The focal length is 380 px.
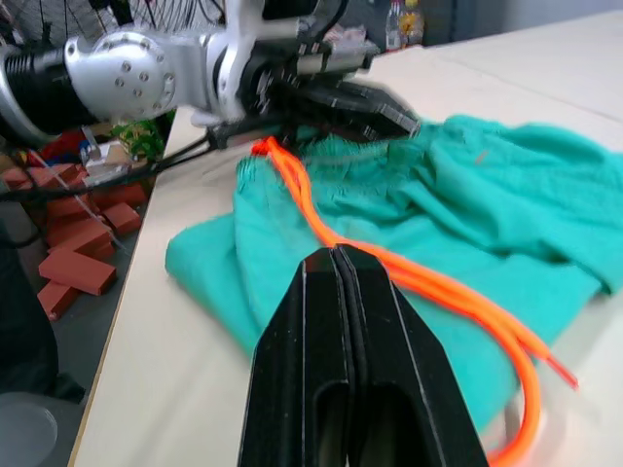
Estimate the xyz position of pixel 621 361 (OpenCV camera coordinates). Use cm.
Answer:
(11.9, 5.0, 14.4)

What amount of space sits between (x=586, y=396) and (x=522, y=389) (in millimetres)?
25

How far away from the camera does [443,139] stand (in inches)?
9.04

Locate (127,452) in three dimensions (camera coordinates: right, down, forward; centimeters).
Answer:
(-7.0, 8.4, 14.1)

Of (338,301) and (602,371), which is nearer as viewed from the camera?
(338,301)

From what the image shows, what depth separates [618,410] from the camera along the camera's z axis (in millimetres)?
129

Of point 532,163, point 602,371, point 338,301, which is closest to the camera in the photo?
point 338,301

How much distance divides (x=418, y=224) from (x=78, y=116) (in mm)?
237

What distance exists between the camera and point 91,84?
0.241m

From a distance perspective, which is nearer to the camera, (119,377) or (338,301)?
(338,301)

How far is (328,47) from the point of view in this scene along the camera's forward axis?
215mm

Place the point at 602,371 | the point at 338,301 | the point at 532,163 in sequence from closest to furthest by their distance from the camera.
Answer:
the point at 338,301, the point at 602,371, the point at 532,163

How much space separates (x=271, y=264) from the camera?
16.6 cm

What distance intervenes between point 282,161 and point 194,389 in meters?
0.123

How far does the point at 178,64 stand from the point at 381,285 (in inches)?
9.21

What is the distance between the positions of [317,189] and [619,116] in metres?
0.282

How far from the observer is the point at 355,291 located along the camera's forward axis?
0.072 m

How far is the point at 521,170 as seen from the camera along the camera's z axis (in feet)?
0.678

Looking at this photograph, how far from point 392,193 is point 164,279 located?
14.0 centimetres

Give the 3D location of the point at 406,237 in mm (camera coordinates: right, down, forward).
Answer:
(47, 3, 190)

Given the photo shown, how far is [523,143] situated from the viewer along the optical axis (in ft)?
0.718

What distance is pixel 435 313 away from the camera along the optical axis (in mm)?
144
